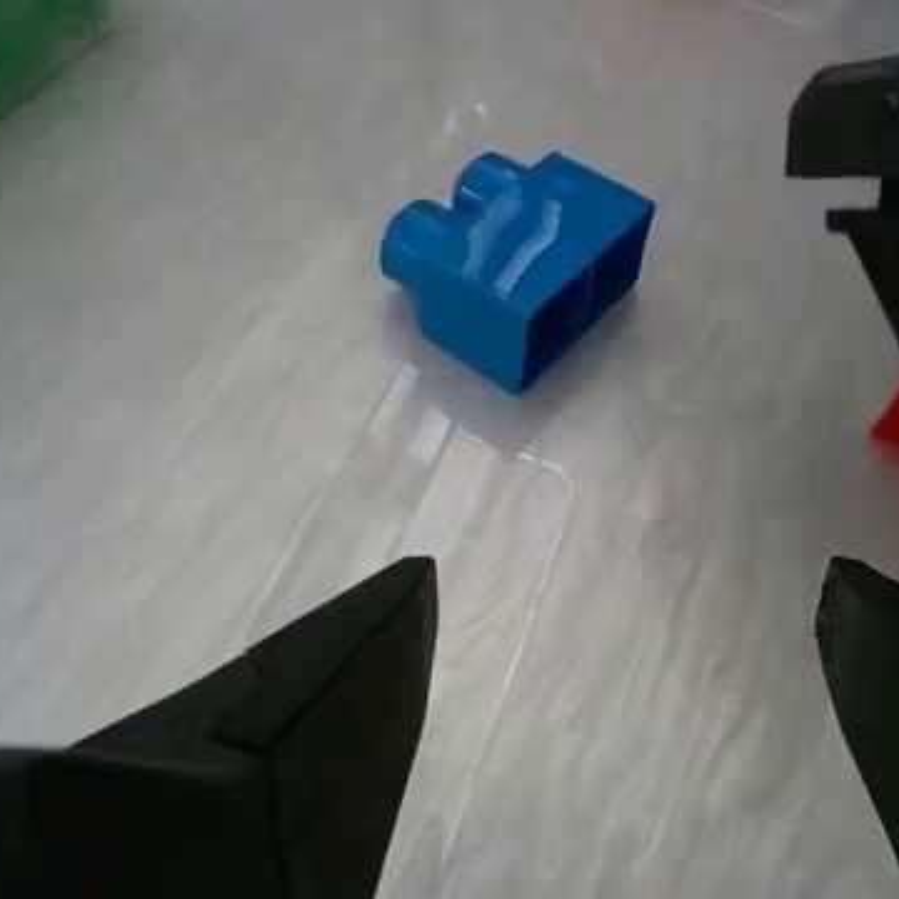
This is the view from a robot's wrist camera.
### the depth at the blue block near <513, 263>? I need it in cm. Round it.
The camera is 21 cm from the blue block near <513, 263>.

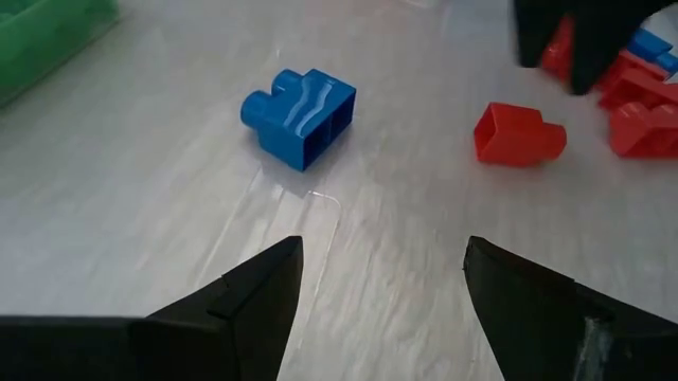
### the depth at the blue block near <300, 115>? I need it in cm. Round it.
The camera is 21 cm from the blue block near <300, 115>.

